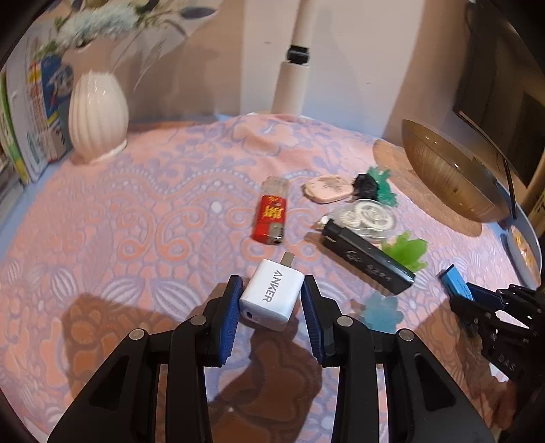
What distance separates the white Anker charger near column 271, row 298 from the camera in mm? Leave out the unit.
99
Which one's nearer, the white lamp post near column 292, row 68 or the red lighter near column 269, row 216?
red lighter
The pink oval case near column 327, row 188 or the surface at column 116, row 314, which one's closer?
surface at column 116, row 314
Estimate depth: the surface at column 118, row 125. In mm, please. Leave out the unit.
191
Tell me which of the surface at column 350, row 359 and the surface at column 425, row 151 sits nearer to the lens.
surface at column 350, row 359
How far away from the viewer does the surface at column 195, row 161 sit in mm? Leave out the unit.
216
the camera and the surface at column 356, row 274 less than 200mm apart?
Yes
